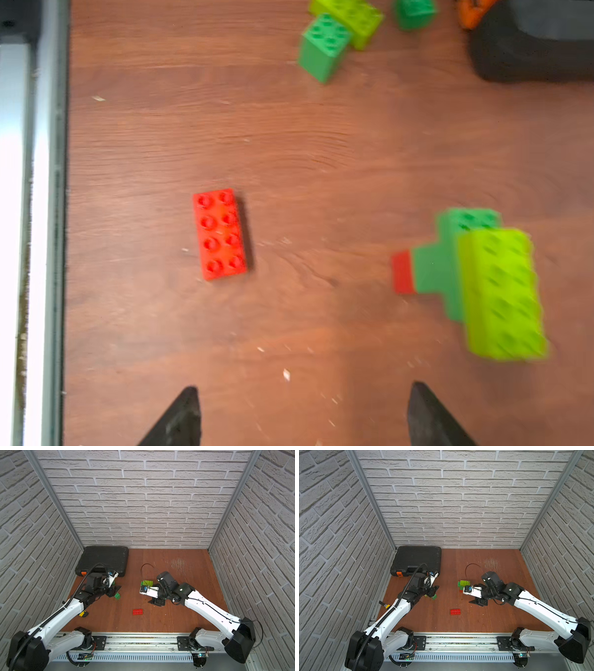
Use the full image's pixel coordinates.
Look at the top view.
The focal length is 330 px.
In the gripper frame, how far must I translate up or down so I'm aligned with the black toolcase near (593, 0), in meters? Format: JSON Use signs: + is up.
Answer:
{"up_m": 0.115}
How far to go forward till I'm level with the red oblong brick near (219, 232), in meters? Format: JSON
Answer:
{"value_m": 0.158}
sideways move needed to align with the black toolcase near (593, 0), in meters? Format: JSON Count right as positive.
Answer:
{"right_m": 0.252}
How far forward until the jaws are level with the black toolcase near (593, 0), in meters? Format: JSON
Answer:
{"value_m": 0.283}
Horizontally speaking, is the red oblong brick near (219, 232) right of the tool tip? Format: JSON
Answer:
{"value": false}
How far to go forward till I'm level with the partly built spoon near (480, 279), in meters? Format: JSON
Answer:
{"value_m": 0.085}
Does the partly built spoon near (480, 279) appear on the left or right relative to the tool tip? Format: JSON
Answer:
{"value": "right"}
